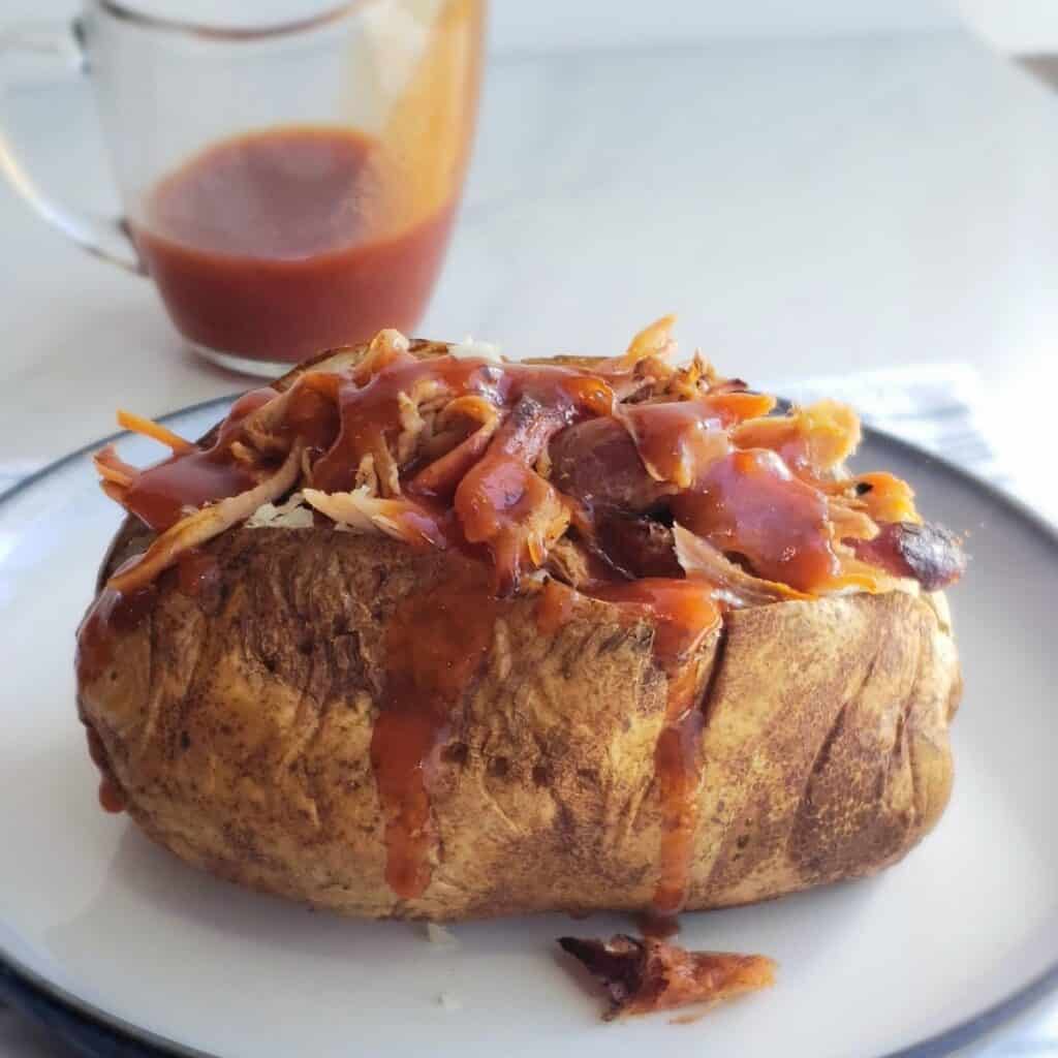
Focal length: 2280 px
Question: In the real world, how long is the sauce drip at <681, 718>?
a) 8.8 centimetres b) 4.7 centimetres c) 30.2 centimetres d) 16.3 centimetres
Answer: b)

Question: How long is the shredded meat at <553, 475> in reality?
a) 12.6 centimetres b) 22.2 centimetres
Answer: a)

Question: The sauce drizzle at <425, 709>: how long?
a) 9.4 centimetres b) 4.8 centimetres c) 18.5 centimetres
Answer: b)

